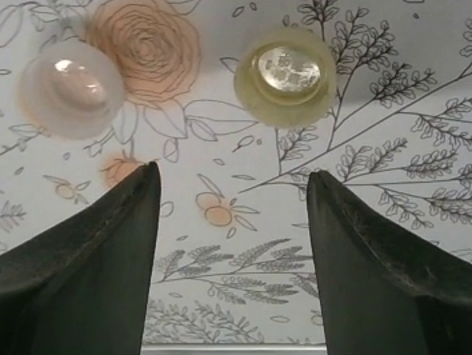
Input: If this image were shown on a transparent display and viewed from its back, is the yellowish cap seen at (286, 75) to the right or left of the pale cap seen at (72, 91)?
Output: left
Input: To close the gap between the pale cap seen at (72, 91) and the yellowish cap seen at (286, 75) by moving only the yellowish cap seen at (286, 75), which way should the arm slide it in the image, right or left?
Output: left
